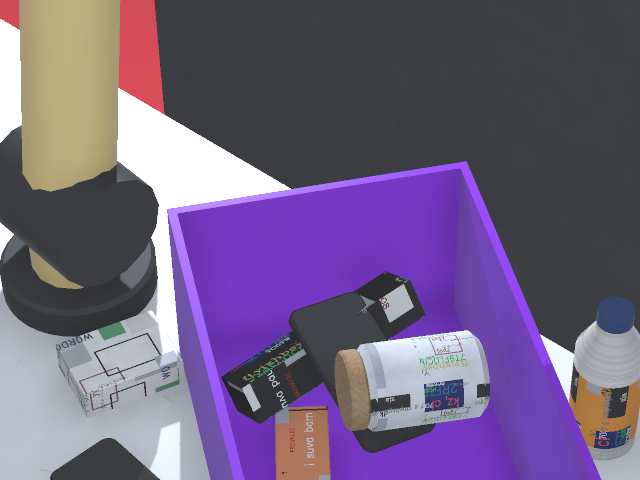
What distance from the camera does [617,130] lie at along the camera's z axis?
2.10m

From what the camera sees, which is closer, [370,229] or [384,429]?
[384,429]

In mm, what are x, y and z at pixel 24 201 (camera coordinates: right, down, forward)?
(-257, -34, 1710)

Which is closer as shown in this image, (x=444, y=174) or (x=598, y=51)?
(x=444, y=174)

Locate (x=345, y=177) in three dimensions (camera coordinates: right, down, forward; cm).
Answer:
(3.2, -7.9, 248.3)

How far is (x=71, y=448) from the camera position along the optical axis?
1.68 meters

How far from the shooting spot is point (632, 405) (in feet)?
5.33

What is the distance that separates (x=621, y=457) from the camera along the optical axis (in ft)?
5.46

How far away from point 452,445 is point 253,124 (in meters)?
0.97

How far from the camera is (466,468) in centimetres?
165.3

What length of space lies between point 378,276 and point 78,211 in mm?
265

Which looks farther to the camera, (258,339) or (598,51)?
(598,51)

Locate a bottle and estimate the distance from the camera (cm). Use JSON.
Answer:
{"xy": [607, 380], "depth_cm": 159.3}

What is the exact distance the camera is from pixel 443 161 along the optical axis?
2329 millimetres

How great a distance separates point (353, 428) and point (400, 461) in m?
0.11

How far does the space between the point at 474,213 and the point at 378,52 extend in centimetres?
68.1

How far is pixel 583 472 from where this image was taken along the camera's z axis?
1444 mm

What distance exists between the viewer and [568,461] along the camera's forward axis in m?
1.48
